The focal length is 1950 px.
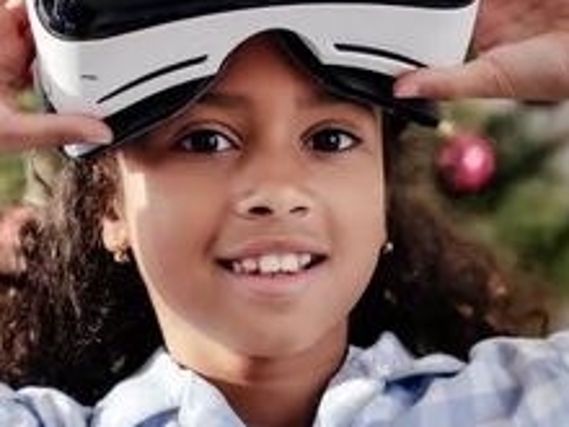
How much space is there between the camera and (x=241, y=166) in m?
1.08

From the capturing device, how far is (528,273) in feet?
5.42

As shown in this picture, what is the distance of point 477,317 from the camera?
1349mm

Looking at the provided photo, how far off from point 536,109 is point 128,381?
1043mm

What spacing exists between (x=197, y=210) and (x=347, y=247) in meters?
0.09

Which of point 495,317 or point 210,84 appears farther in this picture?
point 495,317

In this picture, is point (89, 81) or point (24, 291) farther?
point (24, 291)

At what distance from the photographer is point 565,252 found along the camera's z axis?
199 centimetres

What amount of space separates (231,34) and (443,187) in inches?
35.7

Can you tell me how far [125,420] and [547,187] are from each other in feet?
3.16

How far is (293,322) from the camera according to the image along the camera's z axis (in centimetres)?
109

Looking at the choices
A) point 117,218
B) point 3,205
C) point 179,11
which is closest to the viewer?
point 179,11

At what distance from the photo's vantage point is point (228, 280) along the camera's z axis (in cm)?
109

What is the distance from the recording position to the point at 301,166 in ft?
3.56

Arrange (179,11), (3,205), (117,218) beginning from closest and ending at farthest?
(179,11), (117,218), (3,205)

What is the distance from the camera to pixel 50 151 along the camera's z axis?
52.6 inches

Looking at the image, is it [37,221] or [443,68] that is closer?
[443,68]

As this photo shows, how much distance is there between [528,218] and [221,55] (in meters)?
0.99

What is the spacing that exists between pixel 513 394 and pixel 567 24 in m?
0.22

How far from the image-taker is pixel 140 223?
3.67ft

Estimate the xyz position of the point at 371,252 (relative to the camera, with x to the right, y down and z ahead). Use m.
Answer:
(0.05, 0.02, 1.12)

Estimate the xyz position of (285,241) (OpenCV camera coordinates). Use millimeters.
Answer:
(1, 16, 1077)

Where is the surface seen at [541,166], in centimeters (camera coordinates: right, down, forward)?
(27, -5, 203)
